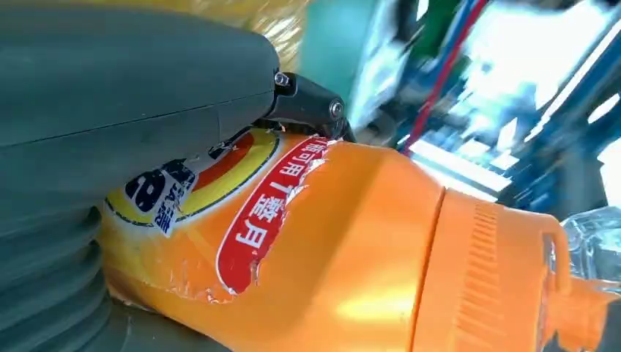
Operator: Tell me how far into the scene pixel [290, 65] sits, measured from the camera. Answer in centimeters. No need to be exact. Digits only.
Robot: 49
